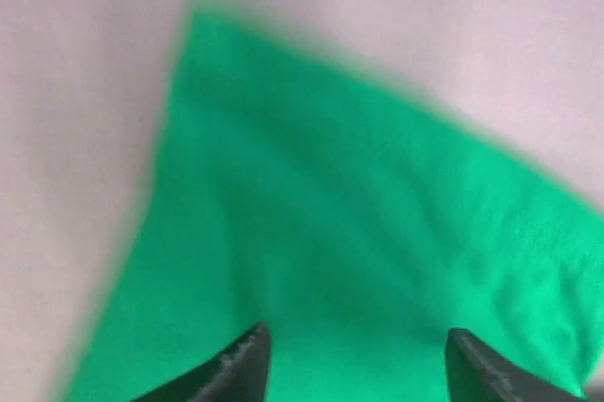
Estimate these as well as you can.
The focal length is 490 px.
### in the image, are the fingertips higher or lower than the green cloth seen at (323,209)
In the image, the fingertips appear lower than the green cloth seen at (323,209).

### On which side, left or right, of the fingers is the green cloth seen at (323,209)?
Left, that's it.

